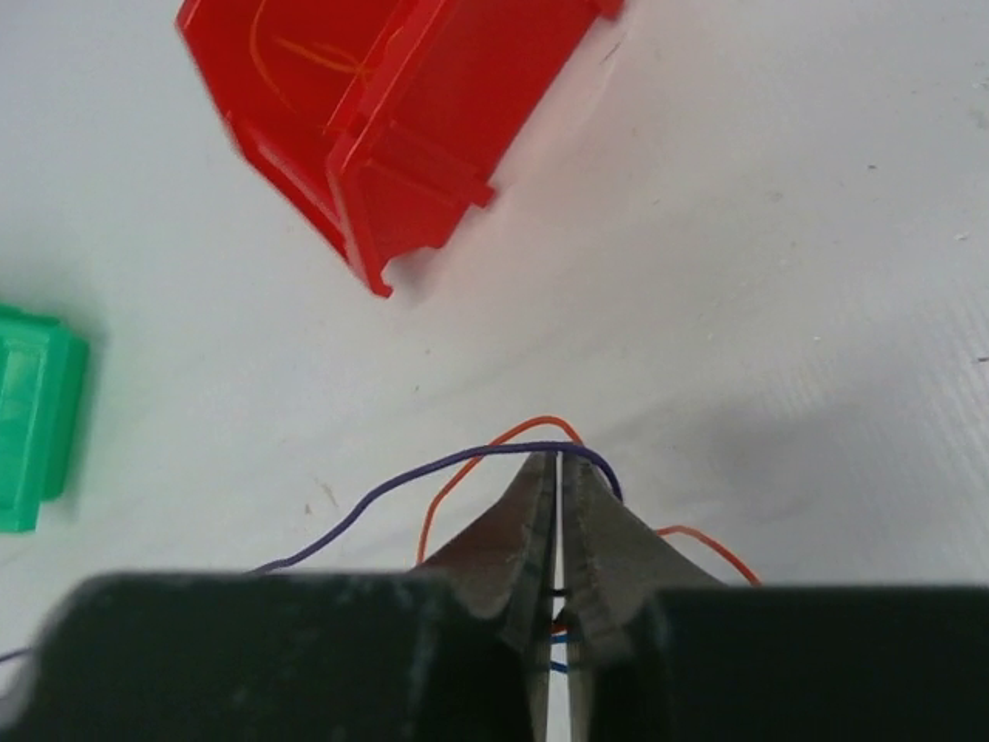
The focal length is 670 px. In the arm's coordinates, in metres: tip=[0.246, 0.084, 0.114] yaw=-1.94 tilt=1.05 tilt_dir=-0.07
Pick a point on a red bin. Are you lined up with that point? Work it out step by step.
Red bin: pixel (374, 93)
Spot straight below the gripper: (689, 443)
Error right in the picture ≈ -0.078 m
Error up in the picture ≈ 0.113 m
Picture right, in the arm's axes = (cos(yaw), sin(yaw)) = (cos(-1.94), sin(-1.94)) = (-0.361, -0.933)
Picture up, in the arm's axes = (-sin(yaw), cos(yaw)) = (0.933, -0.361)
Move = error right × picture right + error up × picture up = -0.078 × (-0.361, -0.933) + 0.113 × (0.933, -0.361) = (0.134, 0.032) m
Target = tip + move = (0.246, 0.084) + (0.134, 0.032) = (0.380, 0.116) m
Length of the move = √(0.134² + 0.032²) = 0.138 m
Lined up (within 0.02 m)? 0.138 ≥ 0.02, so no
